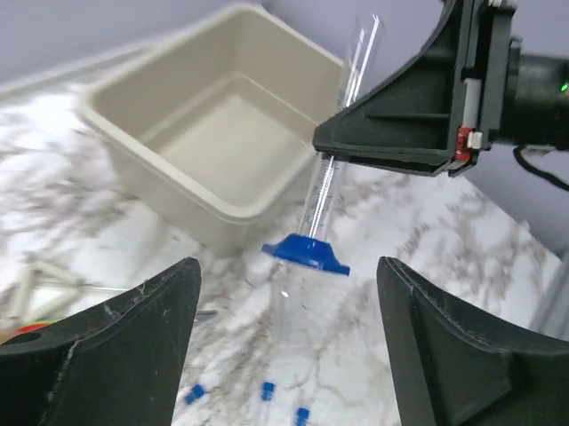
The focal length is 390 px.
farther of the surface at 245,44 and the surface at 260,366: The surface at 245,44
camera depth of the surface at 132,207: 489 millimeters
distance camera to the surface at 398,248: 551 millimeters
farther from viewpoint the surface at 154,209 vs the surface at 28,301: The surface at 154,209
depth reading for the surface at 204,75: 544 millimeters
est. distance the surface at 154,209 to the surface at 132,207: 29 millimeters
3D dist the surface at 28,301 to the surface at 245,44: 418 millimeters
